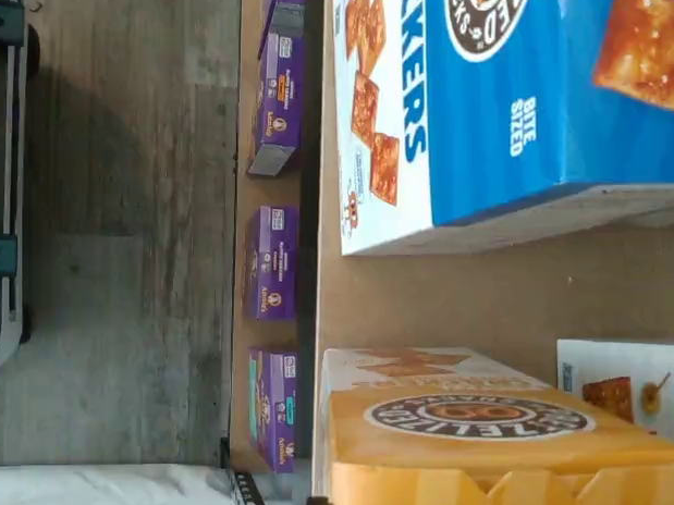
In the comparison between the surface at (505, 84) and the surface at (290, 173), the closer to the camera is the surface at (505, 84).
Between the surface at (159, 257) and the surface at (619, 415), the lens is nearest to the surface at (619, 415).
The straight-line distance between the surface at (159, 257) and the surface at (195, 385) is 0.208m.
